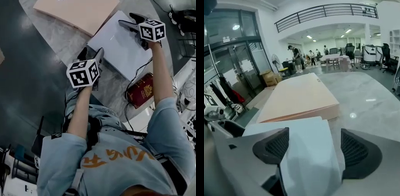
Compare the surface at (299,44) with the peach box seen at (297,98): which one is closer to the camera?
peach box seen at (297,98)
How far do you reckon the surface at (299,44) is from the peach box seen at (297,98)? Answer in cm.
699
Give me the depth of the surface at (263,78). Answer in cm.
326
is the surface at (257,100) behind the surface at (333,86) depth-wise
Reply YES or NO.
YES.
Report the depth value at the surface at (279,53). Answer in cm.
385
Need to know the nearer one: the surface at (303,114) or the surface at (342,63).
surface at (303,114)
